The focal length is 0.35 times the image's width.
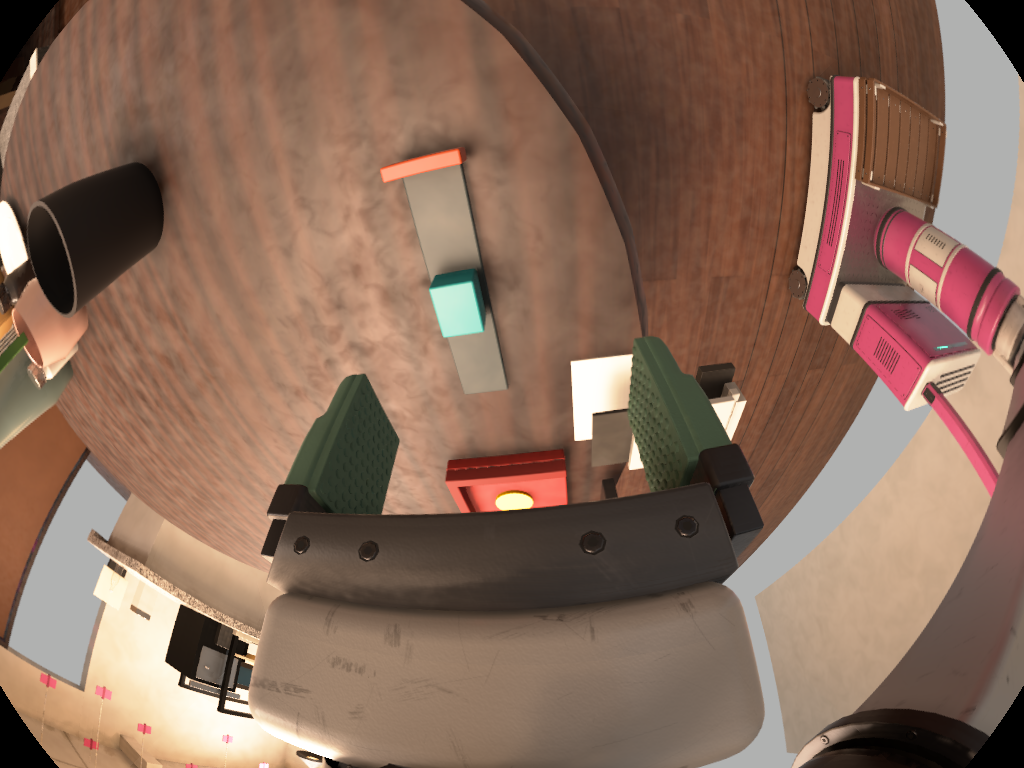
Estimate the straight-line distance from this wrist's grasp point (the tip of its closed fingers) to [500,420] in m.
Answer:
0.31

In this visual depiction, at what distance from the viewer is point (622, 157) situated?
84.8 centimetres

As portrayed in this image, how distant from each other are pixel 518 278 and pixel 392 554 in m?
0.29

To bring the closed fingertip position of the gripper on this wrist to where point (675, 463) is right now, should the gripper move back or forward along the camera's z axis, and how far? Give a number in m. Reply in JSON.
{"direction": "back", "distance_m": 0.047}

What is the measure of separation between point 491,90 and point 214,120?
0.27 m

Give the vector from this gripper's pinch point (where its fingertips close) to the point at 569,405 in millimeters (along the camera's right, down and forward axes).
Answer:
(71, 21, 287)

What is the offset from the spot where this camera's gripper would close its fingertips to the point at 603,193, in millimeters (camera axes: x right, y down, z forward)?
(80, -163, 132)

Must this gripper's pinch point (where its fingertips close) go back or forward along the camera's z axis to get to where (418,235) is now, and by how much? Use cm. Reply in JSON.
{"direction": "forward", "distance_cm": 14.7}

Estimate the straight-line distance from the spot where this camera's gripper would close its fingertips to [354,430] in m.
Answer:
0.05

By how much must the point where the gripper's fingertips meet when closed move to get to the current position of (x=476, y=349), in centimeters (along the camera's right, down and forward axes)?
(-3.2, -3.9, 22.5)

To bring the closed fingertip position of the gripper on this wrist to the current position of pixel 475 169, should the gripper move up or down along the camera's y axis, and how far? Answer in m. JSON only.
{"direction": "up", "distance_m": 0.176}

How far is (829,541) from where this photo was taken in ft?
10.23

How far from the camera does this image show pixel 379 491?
0.12 m

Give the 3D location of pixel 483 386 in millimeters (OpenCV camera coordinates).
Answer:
(-31, 3, 388)

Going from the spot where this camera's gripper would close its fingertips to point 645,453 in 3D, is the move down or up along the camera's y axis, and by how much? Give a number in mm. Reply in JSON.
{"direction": "down", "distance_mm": 19}

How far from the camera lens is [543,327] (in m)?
0.35

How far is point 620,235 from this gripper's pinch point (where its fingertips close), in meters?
0.23

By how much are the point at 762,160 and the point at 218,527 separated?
2.02m

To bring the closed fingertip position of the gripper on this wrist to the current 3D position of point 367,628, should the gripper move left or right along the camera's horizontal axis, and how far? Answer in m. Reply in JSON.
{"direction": "left", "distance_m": 0.022}

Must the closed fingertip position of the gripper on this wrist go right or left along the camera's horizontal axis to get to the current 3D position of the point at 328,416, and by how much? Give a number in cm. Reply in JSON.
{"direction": "left", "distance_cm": 5.6}
